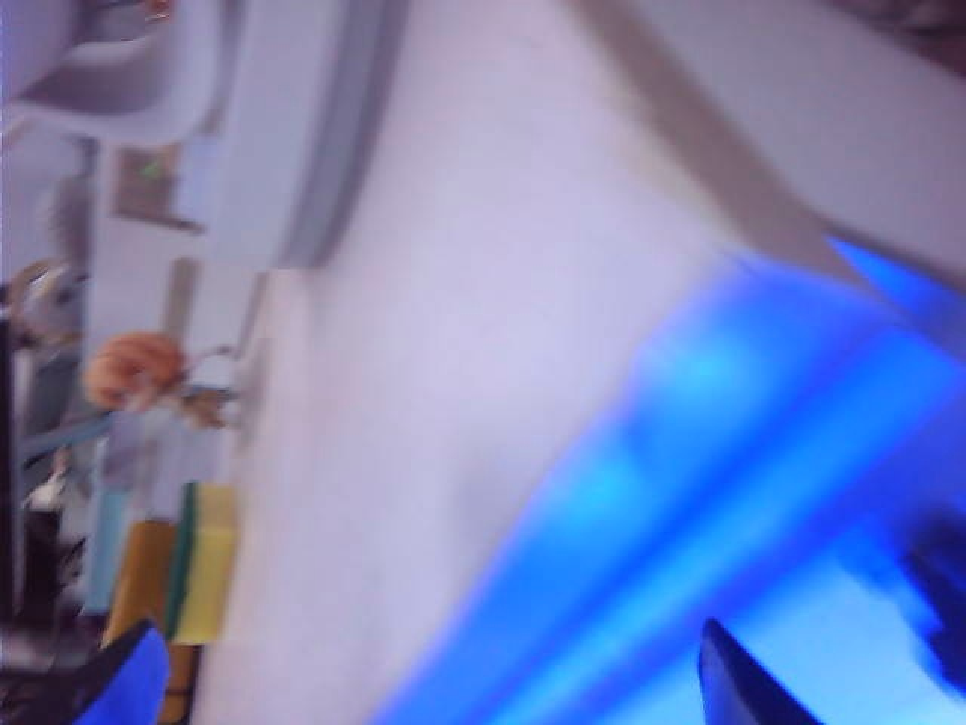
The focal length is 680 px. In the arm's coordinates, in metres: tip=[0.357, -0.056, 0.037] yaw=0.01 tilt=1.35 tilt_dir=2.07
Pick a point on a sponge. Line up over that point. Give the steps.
Sponge: at (206, 580)
Where the gripper would land: (528, 635)
Gap right in the picture ~ -0.360 m
Gap up in the picture ~ 0.061 m
Picture right, in the arm's axes = (cos(yaw), sin(yaw)) = (cos(0.01), sin(0.01)) = (1.000, 0.010)
Picture up, in the arm's axes = (-sin(yaw), cos(yaw)) = (-0.010, 1.000)
Move = gap right * picture right + gap up * picture up = -0.360 * (1.000, 0.010) + 0.061 * (-0.010, 1.000) = (-0.361, 0.057) m
Target = tip + move = (0.357, -0.056) + (-0.361, 0.057) = (-0.004, 0.001) m
Length of the move = sqrt((-0.361)**2 + 0.057**2) = 0.365 m
Already lined up (within 0.02 m)? 0.365 >= 0.02, so no
